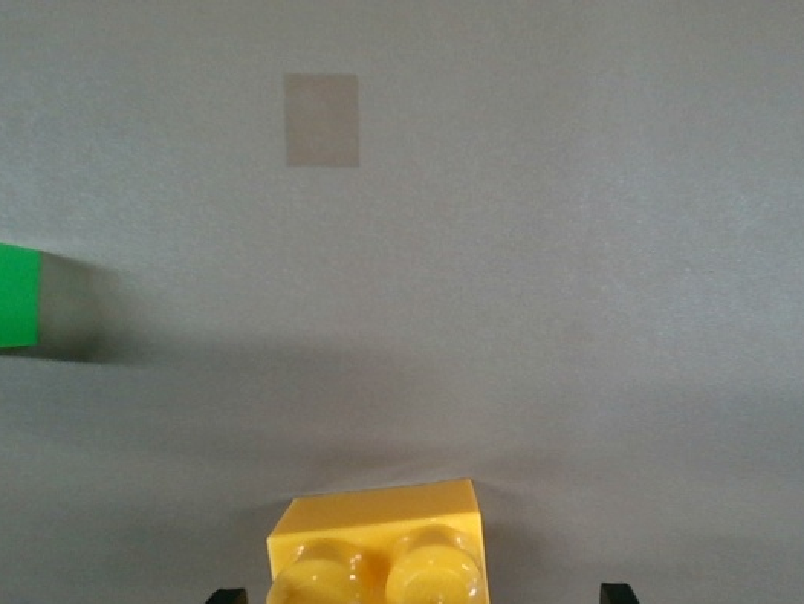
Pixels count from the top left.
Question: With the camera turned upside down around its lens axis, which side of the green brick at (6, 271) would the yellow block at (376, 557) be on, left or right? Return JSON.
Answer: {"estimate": "left"}

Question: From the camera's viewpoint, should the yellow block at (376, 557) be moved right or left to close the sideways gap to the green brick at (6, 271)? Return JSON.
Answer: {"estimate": "left"}

